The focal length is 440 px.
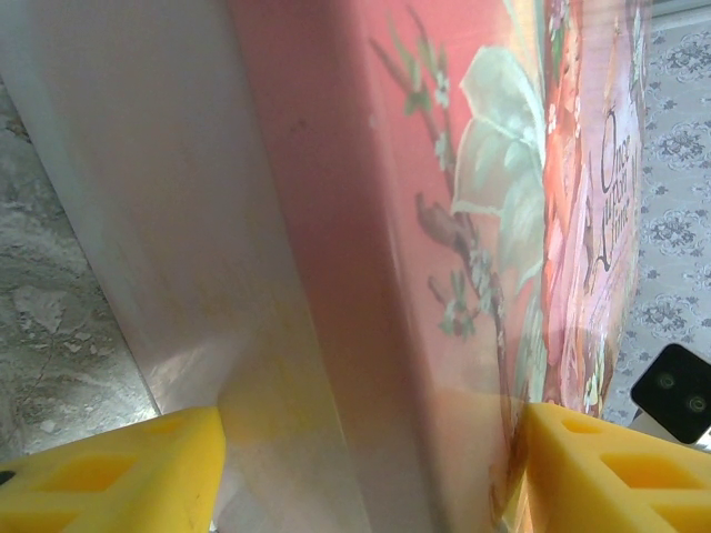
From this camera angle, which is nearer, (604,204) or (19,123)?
(19,123)

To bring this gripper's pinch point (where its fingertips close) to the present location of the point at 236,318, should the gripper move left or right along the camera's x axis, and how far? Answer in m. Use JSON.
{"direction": "left", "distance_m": 0.022}

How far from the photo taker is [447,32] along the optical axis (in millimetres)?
58

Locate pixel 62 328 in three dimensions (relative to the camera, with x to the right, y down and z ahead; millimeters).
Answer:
(-65, 13, 94)

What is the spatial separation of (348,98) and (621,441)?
2.77 inches

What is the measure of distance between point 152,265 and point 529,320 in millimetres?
74

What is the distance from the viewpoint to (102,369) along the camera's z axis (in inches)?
4.00

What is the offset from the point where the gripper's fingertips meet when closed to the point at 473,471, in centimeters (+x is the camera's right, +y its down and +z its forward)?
(1.7, -0.3, -2.4)

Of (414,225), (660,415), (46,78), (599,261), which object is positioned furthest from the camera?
(660,415)

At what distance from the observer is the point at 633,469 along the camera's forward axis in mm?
69

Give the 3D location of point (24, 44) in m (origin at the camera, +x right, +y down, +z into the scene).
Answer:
(-0.058, -0.039, 0.075)

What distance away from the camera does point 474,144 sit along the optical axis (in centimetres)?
6.5

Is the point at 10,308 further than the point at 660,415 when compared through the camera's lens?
No

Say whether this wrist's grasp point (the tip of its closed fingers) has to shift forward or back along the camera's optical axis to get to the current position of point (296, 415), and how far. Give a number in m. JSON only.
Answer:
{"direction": "back", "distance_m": 0.021}

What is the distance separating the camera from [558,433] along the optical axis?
0.076 m

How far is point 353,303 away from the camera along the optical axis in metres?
0.056

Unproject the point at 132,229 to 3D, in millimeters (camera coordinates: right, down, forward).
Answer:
(-42, -7, 79)

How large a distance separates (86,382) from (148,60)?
7.5 centimetres

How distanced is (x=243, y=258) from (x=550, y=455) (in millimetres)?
62

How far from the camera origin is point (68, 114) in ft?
0.249

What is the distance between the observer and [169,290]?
0.080 metres

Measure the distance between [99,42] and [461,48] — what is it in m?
0.054

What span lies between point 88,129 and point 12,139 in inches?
0.92

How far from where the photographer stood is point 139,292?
88 mm

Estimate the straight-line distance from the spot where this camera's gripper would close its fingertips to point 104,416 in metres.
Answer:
0.063

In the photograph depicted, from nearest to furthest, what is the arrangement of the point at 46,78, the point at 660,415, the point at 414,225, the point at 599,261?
the point at 414,225
the point at 46,78
the point at 599,261
the point at 660,415

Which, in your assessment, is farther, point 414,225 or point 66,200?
point 66,200
